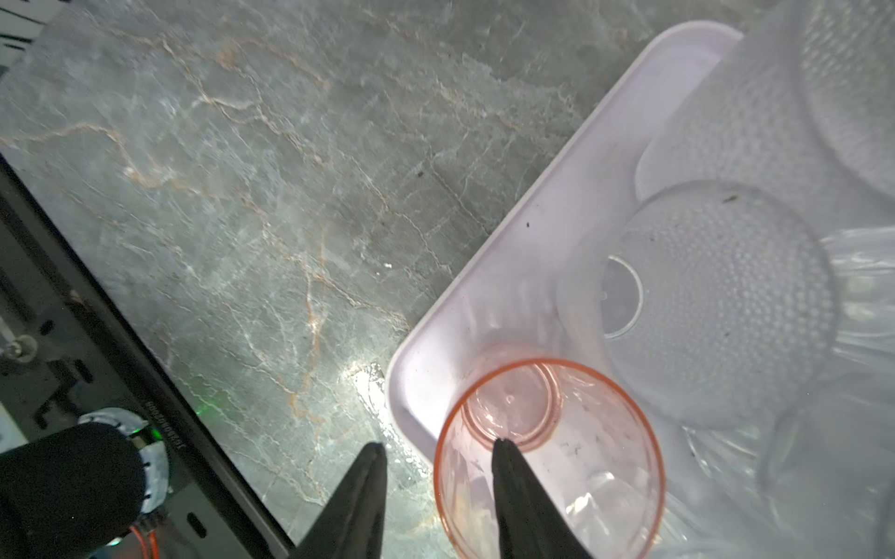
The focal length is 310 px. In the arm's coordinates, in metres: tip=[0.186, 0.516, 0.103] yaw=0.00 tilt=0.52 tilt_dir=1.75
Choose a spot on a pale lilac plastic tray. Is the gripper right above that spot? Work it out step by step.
Pale lilac plastic tray: pixel (495, 305)
Where the gripper would land: (449, 378)
Offset right in the picture ≈ 0.027 m
Offset up in the picture ≈ 0.039 m
Picture right, in the arm's axes = (cos(yaw), sin(yaw)) = (cos(0.00), sin(0.00)) = (1.000, 0.000)
Picture up, in the arm's axes = (-sin(yaw), cos(yaw)) = (0.000, 1.000)
Move = offset right × picture right + offset up × picture up = 0.027 × (1.000, 0.000) + 0.039 × (0.000, 1.000) = (0.027, 0.039) m
Goal = tip + move = (0.186, 0.516) + (0.027, 0.039) = (0.213, 0.555) m
Distance to move = √(0.027² + 0.039²) = 0.047 m
Lined up (within 0.02 m)? 0.047 ≥ 0.02, so no
